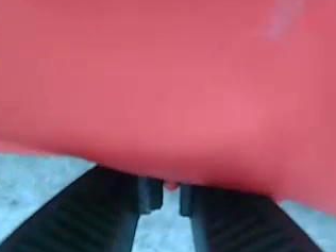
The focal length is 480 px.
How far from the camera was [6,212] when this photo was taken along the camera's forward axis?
0.146 m

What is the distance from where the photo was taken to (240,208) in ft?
0.362

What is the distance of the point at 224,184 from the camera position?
4.84 inches

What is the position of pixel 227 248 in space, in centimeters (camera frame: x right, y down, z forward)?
(1.2, 2.4, 9.6)

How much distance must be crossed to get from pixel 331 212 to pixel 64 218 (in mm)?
66

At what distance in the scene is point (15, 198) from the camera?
14.1 centimetres

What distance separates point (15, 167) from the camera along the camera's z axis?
13.1cm

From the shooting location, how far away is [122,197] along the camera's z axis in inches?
4.47

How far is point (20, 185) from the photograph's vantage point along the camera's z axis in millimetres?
137

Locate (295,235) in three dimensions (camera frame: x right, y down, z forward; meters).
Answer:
(0.026, 0.022, 0.099)

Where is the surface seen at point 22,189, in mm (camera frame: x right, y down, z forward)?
(-40, 17, 139)

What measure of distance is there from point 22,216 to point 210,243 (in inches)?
2.75

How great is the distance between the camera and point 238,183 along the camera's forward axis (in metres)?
0.122

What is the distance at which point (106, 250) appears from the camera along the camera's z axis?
95mm
